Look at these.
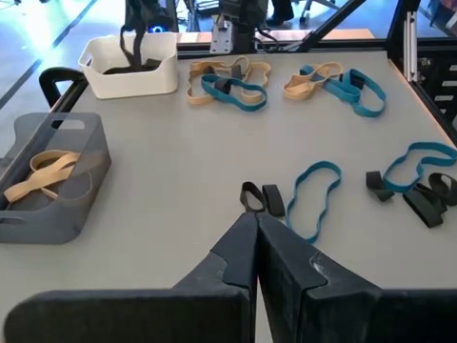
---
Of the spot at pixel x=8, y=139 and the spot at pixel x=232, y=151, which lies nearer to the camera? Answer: the spot at pixel x=232, y=151
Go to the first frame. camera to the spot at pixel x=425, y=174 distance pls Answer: about 18.2 inches
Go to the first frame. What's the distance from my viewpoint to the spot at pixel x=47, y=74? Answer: about 26.3 inches
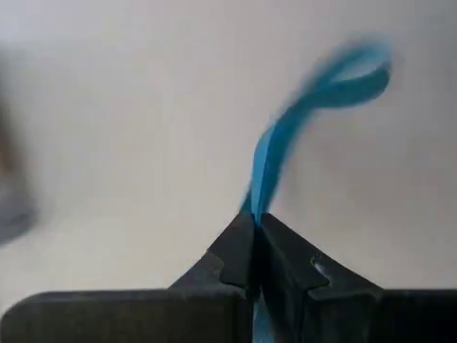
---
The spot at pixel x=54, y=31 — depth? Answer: about 9.1 inches
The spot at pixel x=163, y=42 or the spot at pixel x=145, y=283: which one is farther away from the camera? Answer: the spot at pixel x=145, y=283
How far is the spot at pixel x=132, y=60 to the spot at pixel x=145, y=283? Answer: about 6.5 inches
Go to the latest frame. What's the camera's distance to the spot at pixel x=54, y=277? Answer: about 11.0 inches
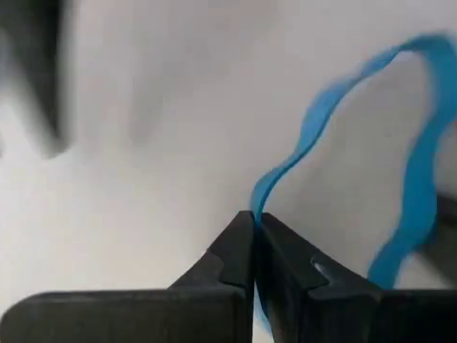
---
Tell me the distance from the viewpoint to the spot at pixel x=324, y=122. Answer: about 6.2 inches
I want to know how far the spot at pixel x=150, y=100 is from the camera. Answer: about 7.2 inches
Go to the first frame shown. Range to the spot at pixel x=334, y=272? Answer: about 2.5 inches
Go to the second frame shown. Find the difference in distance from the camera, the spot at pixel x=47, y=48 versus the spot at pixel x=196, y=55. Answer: about 1.8 inches
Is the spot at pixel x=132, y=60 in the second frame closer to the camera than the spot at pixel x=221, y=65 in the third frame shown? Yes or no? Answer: no
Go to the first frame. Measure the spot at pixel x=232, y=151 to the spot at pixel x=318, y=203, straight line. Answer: about 6.5 inches
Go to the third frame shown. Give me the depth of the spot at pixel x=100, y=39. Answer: about 7.8 inches
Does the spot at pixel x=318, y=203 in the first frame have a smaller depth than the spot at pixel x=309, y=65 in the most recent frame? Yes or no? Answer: no
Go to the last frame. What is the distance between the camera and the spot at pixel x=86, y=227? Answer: about 7.2 inches
